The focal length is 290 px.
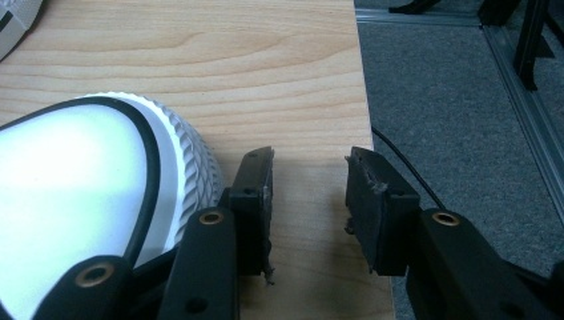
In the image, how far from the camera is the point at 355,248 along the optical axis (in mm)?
106

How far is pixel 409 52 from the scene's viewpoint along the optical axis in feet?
3.373

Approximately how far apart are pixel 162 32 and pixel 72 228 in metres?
0.134

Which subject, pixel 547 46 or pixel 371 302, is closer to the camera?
pixel 371 302

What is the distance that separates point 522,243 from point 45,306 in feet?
2.966

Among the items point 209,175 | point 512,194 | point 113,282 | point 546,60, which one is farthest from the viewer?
point 546,60

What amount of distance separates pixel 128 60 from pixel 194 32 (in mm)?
40

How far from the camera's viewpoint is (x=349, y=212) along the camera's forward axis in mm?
112

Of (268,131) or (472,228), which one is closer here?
(472,228)

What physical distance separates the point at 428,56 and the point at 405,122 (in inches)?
12.80

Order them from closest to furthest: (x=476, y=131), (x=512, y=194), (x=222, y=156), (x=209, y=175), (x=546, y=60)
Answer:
(x=209, y=175), (x=222, y=156), (x=512, y=194), (x=476, y=131), (x=546, y=60)

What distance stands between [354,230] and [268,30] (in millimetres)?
124

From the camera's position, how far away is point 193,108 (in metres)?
0.138

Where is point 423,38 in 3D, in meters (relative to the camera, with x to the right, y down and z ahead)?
(0.528, -0.451, 1.067)

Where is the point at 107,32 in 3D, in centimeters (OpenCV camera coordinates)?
(-10.2, -7.4, 16.8)

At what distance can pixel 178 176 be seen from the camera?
0.263 feet

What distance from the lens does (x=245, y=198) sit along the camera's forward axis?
0.070 m

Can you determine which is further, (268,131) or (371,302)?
(268,131)

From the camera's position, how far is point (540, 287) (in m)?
0.058

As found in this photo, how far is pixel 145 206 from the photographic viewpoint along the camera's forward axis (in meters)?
0.074

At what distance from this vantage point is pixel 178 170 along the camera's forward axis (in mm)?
80

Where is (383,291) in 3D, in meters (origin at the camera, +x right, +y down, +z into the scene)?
(0.035, 0.045, 0.098)

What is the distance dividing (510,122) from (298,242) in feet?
3.393
